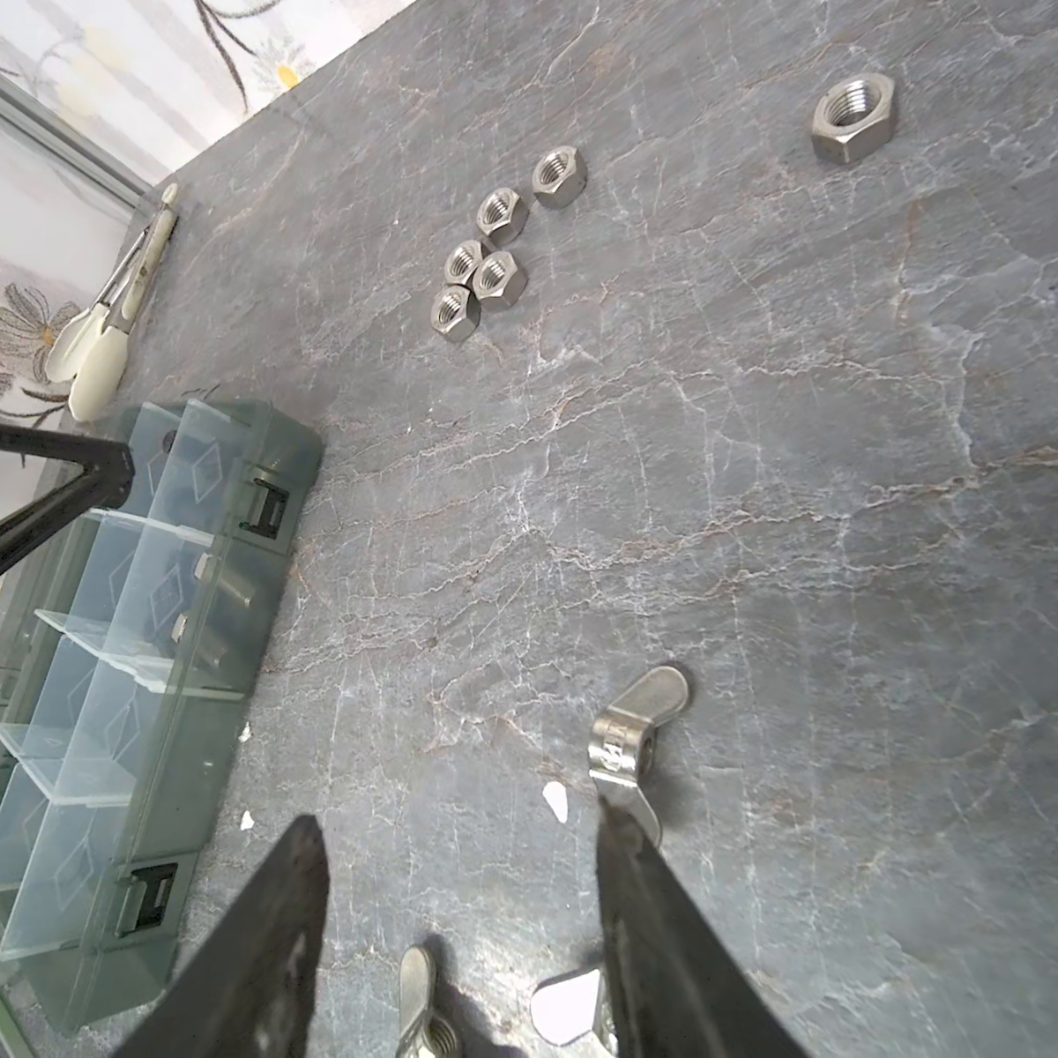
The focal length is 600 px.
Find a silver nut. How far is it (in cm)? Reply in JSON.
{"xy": [855, 112], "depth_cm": 21.4}
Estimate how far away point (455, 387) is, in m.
0.305
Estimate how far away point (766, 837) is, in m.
0.173
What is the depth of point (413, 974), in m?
0.221
